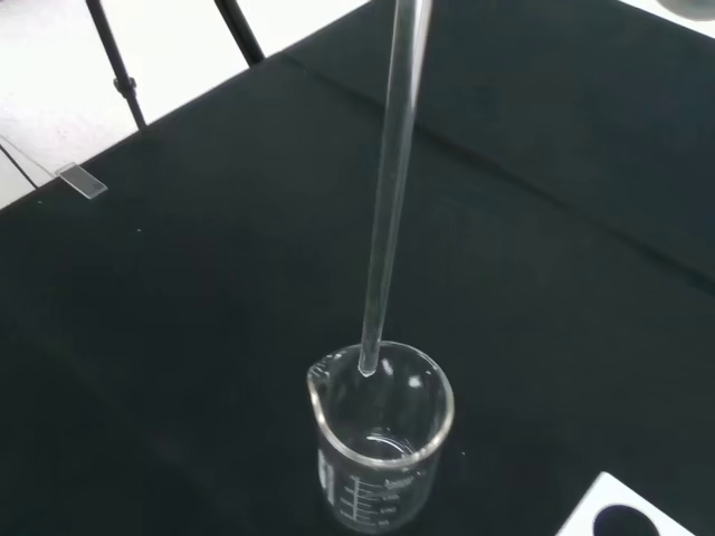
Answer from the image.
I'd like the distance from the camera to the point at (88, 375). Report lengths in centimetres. 44.4 centimetres or so.
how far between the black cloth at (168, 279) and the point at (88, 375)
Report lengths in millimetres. About 90 millimetres apart.
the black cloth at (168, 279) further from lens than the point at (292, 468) yes
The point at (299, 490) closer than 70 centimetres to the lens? yes
